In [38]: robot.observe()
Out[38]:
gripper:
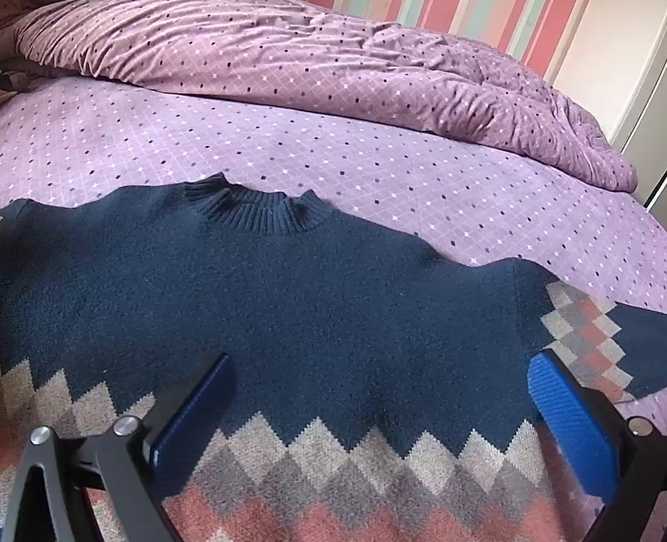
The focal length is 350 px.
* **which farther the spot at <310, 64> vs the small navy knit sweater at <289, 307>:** the spot at <310, 64>
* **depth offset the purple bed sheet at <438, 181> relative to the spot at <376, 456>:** 31 centimetres
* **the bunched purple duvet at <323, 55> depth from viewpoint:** 62 centimetres
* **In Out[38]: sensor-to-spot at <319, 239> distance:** 38 centimetres
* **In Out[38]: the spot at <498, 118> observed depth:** 66 centimetres
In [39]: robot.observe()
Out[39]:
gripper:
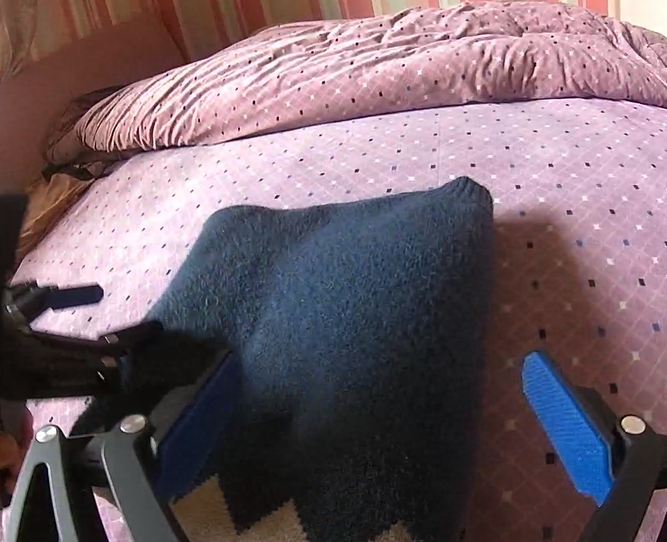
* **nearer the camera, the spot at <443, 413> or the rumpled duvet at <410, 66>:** the spot at <443, 413>
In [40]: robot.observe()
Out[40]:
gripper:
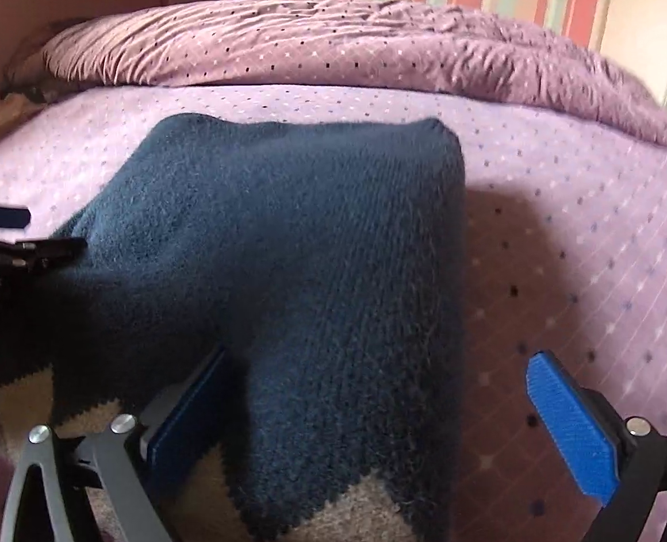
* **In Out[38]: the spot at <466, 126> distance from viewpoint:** 67 centimetres
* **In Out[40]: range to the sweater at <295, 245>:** 14 centimetres
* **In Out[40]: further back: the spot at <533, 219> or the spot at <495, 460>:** the spot at <533, 219>
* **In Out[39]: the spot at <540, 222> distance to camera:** 31 centimetres
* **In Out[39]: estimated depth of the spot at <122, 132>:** 83 centimetres
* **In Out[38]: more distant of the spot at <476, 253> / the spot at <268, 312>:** the spot at <476, 253>
